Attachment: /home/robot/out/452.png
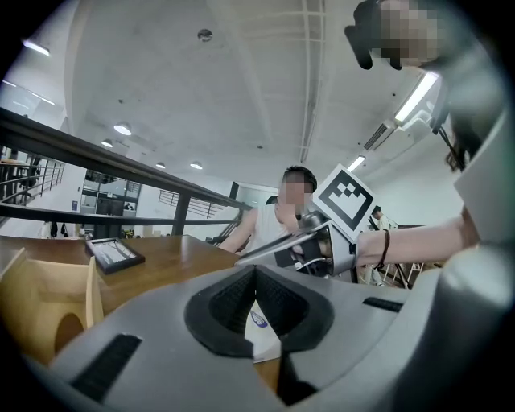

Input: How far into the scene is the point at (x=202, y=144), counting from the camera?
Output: 4.47 m
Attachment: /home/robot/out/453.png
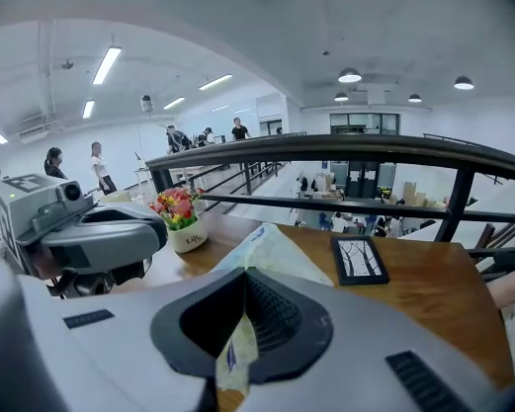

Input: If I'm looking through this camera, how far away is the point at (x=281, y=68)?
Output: 2.43 m
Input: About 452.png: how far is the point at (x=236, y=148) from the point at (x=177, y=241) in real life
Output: 4.79 m
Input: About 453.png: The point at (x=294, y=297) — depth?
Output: 0.07 m
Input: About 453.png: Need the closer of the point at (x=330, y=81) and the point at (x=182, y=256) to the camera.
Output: the point at (x=182, y=256)
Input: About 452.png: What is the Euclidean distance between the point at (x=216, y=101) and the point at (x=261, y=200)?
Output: 4.50 m
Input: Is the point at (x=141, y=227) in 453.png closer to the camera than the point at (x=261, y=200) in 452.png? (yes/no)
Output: yes
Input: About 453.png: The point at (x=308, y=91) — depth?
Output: 4.31 m
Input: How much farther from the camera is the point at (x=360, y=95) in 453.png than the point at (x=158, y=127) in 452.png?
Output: 0.57 m
